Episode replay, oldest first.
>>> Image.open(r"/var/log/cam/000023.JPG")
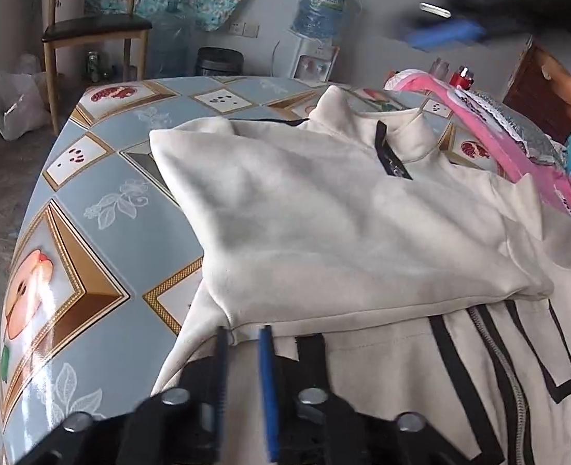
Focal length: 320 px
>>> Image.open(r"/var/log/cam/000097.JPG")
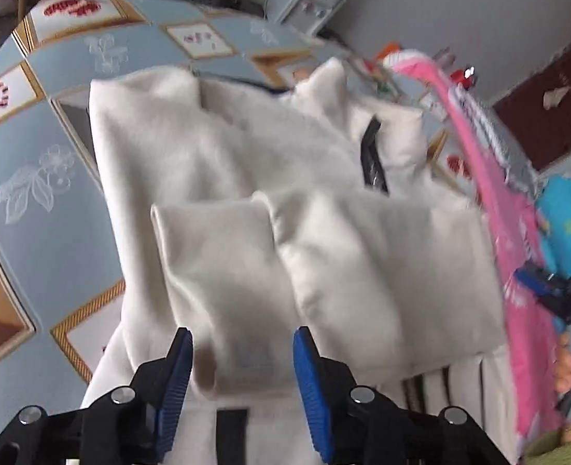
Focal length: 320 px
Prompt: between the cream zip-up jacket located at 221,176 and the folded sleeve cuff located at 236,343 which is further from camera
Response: The cream zip-up jacket

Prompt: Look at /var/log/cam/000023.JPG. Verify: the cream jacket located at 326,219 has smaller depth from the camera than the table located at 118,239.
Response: No

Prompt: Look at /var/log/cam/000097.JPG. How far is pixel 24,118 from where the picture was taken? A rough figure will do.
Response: 0.15 meters

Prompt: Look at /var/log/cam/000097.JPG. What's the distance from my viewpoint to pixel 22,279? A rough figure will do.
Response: 0.12 meters

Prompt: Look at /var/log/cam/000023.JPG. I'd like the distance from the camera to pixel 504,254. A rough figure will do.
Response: 0.30 meters

